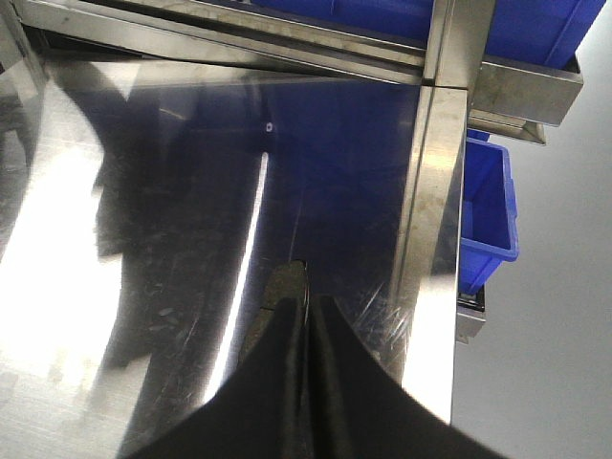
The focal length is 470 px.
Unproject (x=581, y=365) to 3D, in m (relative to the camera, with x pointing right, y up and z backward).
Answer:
(0.649, -0.358, -1.118)

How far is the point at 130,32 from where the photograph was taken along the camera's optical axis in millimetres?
646

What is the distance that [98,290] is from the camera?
1.248 ft

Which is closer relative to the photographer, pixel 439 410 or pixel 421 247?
pixel 439 410

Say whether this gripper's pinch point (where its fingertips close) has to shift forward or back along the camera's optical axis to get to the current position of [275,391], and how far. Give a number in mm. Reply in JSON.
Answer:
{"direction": "back", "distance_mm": 46}

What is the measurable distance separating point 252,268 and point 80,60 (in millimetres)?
461

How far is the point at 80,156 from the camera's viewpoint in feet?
1.661

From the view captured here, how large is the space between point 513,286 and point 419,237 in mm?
993

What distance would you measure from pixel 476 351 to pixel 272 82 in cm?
87.4

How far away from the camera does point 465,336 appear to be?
1.102m

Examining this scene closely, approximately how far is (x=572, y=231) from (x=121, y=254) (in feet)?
4.468

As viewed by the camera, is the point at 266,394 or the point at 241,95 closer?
the point at 266,394

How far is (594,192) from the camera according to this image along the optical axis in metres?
1.498

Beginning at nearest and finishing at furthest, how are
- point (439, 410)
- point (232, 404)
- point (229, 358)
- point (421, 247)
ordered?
1. point (232, 404)
2. point (439, 410)
3. point (229, 358)
4. point (421, 247)

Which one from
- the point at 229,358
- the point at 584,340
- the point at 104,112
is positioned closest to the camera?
the point at 229,358

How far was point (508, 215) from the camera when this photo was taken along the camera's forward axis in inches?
40.51

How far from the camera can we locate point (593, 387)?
1082 millimetres

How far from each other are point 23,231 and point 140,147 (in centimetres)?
14.4

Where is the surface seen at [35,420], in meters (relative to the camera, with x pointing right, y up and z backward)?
(-0.174, -0.134, -0.307)

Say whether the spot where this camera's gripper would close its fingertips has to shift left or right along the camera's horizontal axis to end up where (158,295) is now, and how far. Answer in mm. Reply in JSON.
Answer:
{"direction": "left", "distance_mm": 117}

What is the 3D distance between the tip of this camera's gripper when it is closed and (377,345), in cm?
23.3

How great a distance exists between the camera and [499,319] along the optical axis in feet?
3.966

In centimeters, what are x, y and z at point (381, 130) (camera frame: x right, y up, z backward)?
(8.4, 9.3, -52.6)

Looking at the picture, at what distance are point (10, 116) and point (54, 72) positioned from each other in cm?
10.7

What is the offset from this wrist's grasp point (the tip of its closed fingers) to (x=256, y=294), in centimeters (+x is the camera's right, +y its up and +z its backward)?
(-3.9, -3.4, -25.3)

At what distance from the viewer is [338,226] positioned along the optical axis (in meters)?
0.423
